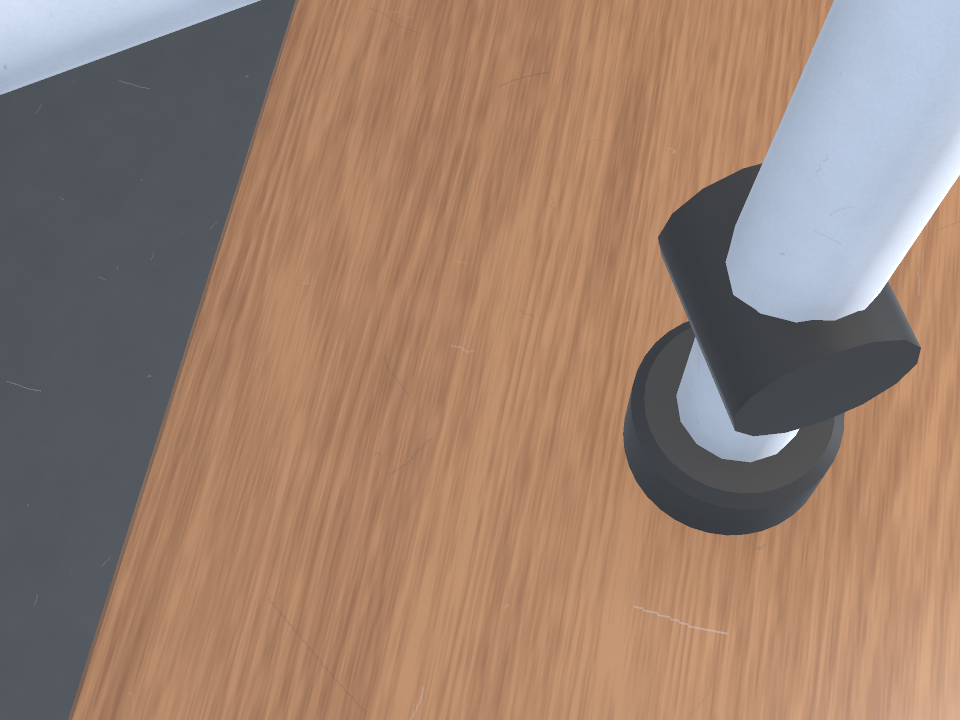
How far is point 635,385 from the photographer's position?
1.479 ft

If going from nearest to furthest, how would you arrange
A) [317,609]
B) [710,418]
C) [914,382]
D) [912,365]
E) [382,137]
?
[912,365], [710,418], [317,609], [914,382], [382,137]

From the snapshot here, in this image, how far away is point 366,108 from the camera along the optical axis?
536 millimetres

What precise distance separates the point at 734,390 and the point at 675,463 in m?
0.080

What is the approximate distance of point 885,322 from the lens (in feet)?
1.147

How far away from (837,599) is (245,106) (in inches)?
49.73

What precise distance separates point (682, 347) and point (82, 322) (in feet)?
3.727

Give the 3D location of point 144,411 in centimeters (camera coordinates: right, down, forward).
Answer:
(-35.2, 5.4, 142.9)

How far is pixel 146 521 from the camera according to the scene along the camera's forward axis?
465mm

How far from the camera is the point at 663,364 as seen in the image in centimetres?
45.1

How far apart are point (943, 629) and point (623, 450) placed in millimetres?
121

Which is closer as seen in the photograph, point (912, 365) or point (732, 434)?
point (912, 365)

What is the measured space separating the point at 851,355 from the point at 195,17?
0.195 meters

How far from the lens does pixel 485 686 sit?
0.441 meters

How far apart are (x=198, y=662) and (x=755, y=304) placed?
0.219 metres

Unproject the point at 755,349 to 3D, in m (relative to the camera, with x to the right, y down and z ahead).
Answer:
(0.071, -0.003, 0.352)

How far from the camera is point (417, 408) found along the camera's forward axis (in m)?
0.482

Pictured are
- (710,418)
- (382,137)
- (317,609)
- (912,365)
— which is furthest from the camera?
(382,137)

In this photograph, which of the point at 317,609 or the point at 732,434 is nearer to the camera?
the point at 732,434

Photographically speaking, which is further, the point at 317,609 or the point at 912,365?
the point at 317,609

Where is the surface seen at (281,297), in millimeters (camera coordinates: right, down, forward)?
(-73, -23, 501)

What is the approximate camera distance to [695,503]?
43.9cm

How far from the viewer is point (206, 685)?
441 millimetres
